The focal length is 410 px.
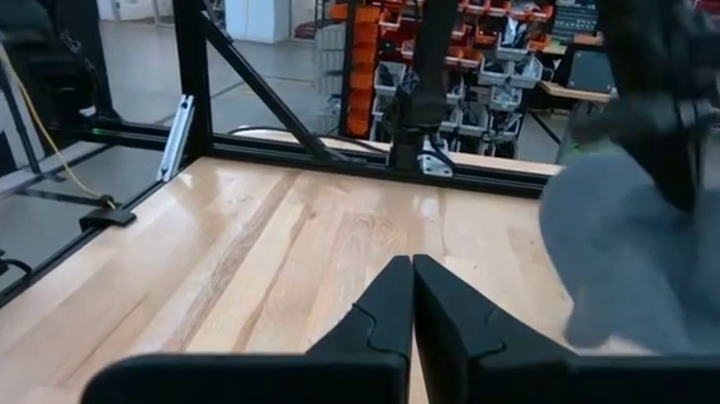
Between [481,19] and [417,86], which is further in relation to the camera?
[481,19]

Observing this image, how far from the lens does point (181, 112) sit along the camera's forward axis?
668 millimetres

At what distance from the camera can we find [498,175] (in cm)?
72.5

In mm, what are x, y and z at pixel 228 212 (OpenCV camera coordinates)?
(-182, 14, 569)

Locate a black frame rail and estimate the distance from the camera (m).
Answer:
[340, 148], 0.772 m

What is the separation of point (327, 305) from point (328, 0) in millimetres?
2731

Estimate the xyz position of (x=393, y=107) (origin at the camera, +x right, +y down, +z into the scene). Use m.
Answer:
(0.057, -0.159, 0.680)

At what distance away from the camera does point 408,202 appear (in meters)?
0.64

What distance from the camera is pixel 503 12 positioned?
6.522 ft

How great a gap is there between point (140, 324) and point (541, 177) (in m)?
0.65

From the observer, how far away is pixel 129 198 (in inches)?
23.10

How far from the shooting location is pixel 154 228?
52.0 cm

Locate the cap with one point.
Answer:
[647,250]

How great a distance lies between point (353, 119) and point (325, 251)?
240.1cm

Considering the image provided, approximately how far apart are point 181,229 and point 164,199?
91 mm

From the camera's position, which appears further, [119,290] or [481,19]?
[481,19]

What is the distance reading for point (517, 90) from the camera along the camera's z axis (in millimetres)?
2153

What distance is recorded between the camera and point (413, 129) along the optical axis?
679 millimetres

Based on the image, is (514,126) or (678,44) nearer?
(678,44)
